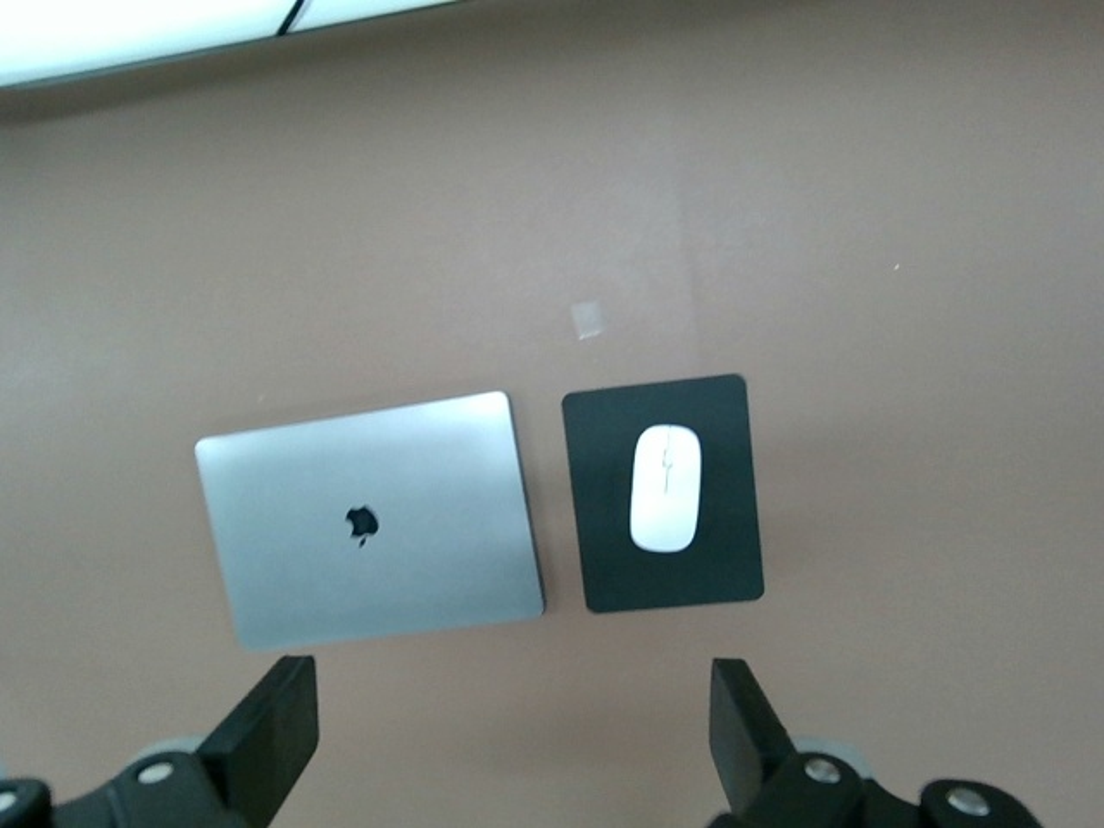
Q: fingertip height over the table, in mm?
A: 441
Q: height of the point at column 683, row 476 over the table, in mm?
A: 18
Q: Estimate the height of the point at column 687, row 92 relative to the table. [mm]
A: 0
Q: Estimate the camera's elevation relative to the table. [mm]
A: 595
